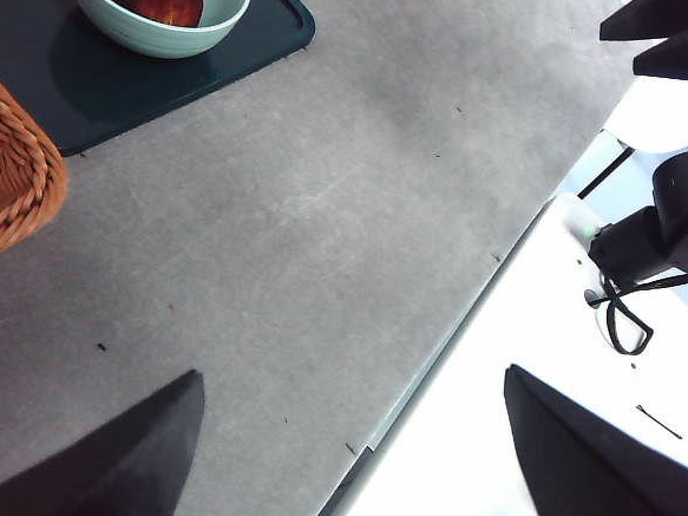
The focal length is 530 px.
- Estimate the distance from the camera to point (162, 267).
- 337 mm
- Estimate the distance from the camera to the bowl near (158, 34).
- 339 mm
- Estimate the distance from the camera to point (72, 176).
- 334 mm
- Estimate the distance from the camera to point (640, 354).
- 507 mm
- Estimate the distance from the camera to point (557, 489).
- 95 mm
